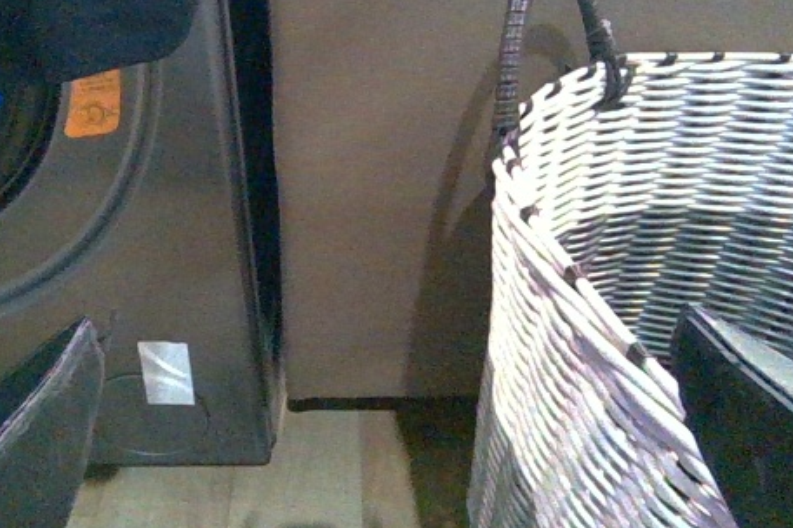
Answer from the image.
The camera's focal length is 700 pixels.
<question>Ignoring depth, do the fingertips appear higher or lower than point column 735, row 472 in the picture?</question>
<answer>In the picture, the fingertips appear higher than point column 735, row 472.</answer>
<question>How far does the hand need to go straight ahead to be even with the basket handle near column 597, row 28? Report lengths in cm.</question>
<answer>31.9 cm along the approach axis.</answer>
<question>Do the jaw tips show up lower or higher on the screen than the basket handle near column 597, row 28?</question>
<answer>The jaw tips are lower in the shot.</answer>
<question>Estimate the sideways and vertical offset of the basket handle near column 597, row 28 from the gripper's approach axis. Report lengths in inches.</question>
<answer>Move 6.2 in right and 2.4 in down.</answer>
